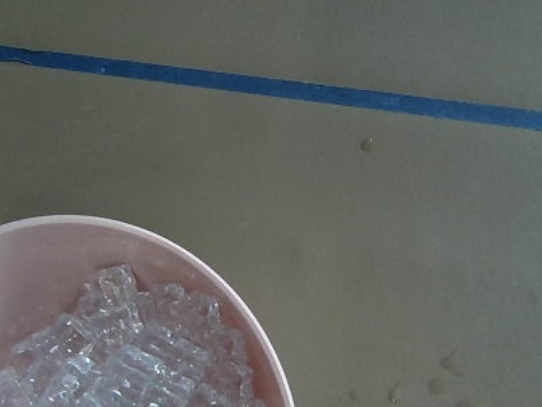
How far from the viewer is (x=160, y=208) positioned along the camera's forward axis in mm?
357

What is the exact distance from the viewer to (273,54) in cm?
36.0

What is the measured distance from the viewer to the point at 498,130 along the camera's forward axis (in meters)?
0.34

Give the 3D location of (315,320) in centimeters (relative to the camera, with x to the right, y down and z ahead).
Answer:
(2.5, 6.4, 33.7)

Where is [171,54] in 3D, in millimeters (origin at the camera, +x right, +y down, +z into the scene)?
(-58, -87, 368)

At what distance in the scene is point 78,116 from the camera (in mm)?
370

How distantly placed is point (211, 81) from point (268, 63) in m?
0.04

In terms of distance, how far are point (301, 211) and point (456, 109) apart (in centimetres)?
10.1

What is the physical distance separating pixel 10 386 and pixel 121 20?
21.6 centimetres

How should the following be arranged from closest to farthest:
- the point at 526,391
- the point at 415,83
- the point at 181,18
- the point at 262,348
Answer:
the point at 262,348 < the point at 526,391 < the point at 415,83 < the point at 181,18

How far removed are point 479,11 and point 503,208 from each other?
10.9 cm

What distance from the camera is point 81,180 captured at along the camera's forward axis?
365mm

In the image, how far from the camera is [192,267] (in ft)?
0.86

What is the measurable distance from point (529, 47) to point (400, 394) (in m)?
0.20

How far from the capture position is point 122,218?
35.9 cm

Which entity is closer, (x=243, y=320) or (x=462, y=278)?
(x=243, y=320)

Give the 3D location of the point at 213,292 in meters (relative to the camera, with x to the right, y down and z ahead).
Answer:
(-0.026, 0.040, 0.277)

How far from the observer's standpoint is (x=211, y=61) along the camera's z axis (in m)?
0.36

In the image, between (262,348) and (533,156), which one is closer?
(262,348)

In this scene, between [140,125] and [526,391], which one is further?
[140,125]

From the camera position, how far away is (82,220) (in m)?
0.26

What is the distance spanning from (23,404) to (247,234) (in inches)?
5.77

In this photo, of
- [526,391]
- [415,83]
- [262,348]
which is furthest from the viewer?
[415,83]
